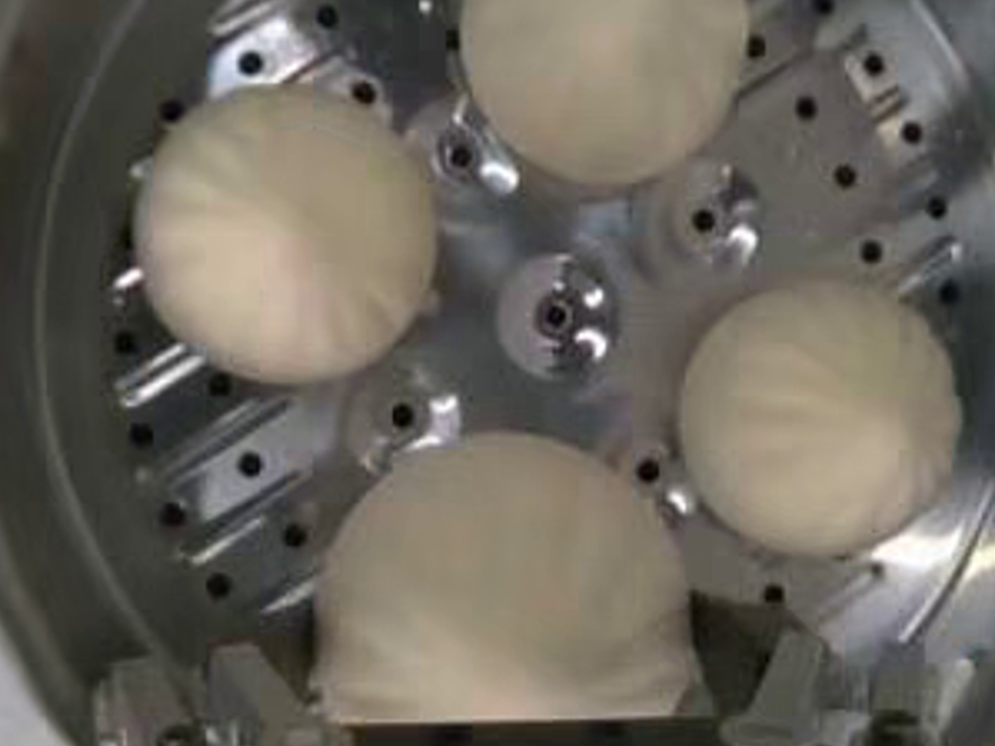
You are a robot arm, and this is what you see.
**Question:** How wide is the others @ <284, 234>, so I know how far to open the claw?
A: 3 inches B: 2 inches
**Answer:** A

